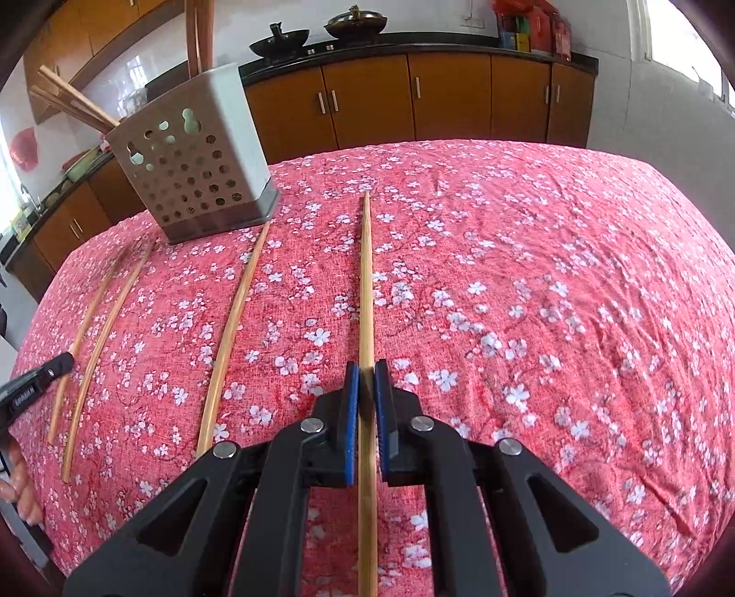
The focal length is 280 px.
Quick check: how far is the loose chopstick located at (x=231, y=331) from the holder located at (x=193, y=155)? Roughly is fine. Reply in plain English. The holder located at (x=193, y=155) lies at a distance from the loose chopstick located at (x=231, y=331) of about 15cm.
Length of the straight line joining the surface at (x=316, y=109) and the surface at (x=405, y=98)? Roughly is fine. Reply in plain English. The straight-line distance between the surface at (x=316, y=109) and the surface at (x=405, y=98) is 42cm.
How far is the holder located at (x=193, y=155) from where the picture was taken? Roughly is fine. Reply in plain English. The holder located at (x=193, y=155) sits 18cm from the camera.
